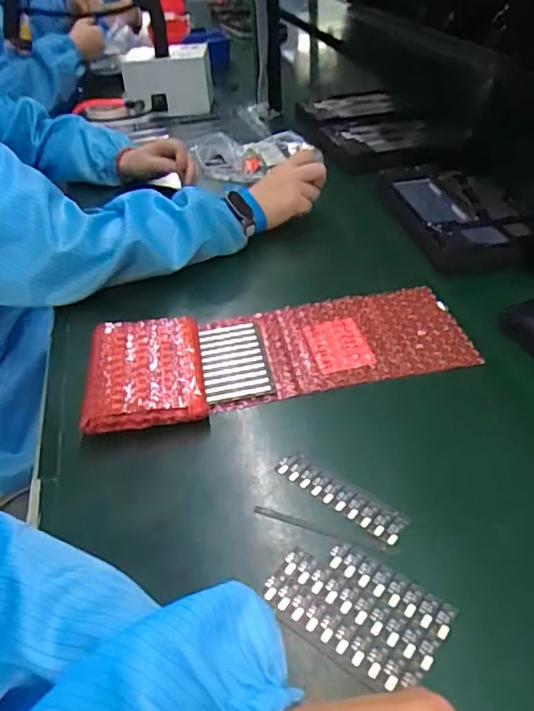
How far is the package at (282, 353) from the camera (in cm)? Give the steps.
Opposite edges: (86, 380), (468, 335)
Real size ≈ 34.6 cm
Apparent size = sqrt((468 - 86)^2 + (380 - 335)^2) = 385 px
Focal length ≈ 550 px
Distance = focal length * real size / apparent size = 550 * 34.6 / 385 = 49.4 cm
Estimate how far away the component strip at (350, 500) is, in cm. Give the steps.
Opposite edges: (281, 459), (400, 534)
Real size ≈ 9.8 cm
Apparent size = sqrt((400 - 281)^2 + (534 - 459)^2) = 141 px
Distance = focal length * real size / apparent size = 550 * 9.8 / 141 = 38.2 cm
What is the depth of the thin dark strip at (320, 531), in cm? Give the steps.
Opposite edges: (253, 509), (388, 549)
Real size ≈ 9.4 cm
Apparent size = sqrt((388 - 253)^2 + (549 - 509)^2) = 141 px
Distance = focal length * real size / apparent size = 550 * 9.4 / 141 = 36.7 cm
